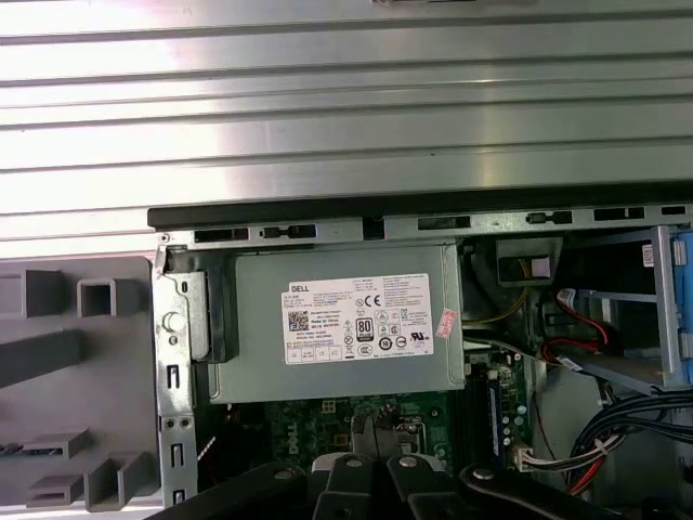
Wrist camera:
Quick sanity check: the power supply at (x=347, y=326) more than 40 cm out from the camera? True or false?
Answer:
False
the camera and the spot at pixel (x=426, y=127) less than 20 cm apart? True or false?
Answer:
False
How far are the spot at pixel (x=678, y=394) and the power supply at (x=347, y=326) from each other?
Answer:
23.7 cm
Need depth of the spot at pixel (x=143, y=252) from the camera.
Answer:
37.8 cm
